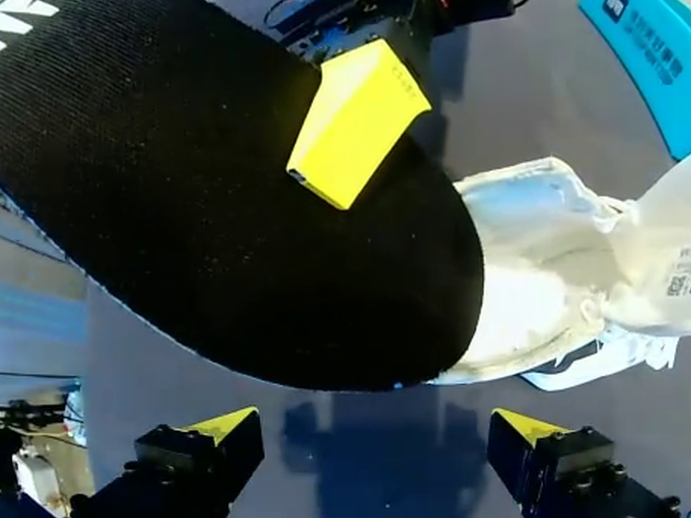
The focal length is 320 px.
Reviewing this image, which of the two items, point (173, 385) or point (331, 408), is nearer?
point (331, 408)

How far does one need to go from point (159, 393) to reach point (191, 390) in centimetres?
3.5

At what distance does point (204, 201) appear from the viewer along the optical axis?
5.7 cm

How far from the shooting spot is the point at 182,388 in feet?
0.685

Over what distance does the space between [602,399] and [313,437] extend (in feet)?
0.701

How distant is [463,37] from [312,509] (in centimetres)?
47.3

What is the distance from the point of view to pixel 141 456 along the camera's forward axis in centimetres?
6.4

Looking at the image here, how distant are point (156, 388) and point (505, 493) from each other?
0.279m

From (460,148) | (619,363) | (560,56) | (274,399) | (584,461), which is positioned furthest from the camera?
(560,56)

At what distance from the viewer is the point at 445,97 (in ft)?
0.831

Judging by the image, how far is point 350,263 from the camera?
78 millimetres

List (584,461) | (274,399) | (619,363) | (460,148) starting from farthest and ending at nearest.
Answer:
(460,148), (274,399), (619,363), (584,461)

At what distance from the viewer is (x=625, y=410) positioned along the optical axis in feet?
0.497

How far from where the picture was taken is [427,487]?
0.539 feet

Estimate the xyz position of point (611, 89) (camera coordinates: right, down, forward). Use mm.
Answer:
(307, -222, 241)

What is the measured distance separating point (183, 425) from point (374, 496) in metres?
0.153

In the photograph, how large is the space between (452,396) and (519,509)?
0.107 metres

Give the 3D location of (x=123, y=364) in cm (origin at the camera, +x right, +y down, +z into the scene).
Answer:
(-20.2, 8.5, 22.3)

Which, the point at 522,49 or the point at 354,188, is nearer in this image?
the point at 354,188

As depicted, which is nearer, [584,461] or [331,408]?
[584,461]

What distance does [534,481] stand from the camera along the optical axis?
5.6cm

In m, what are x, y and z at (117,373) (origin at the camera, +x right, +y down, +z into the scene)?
(-0.212, 0.094, 0.221)

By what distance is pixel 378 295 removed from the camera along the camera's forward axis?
8.3cm
